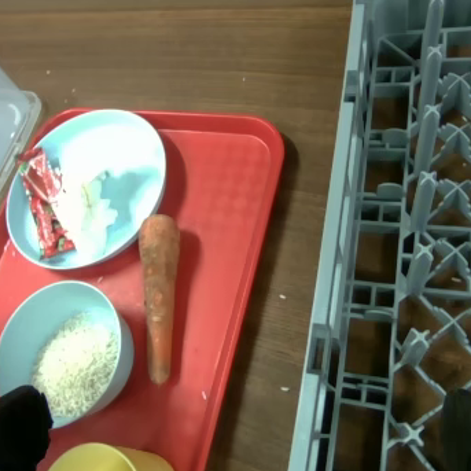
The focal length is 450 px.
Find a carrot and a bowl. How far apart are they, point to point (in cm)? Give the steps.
Carrot: pixel (158, 232), depth ≈ 38.9 cm
Bowl: pixel (67, 300), depth ≈ 39.0 cm
Offset across the image ≈ 9.9 cm
Depth offset = 39.0 - 38.9 = 0.1 cm
Straight-line distance = √(offset across the image² + depth offset²) = √(9.9² + 0.1²) = 9.9 cm
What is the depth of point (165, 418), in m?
0.362
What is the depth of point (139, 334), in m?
0.396
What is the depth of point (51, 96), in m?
0.554
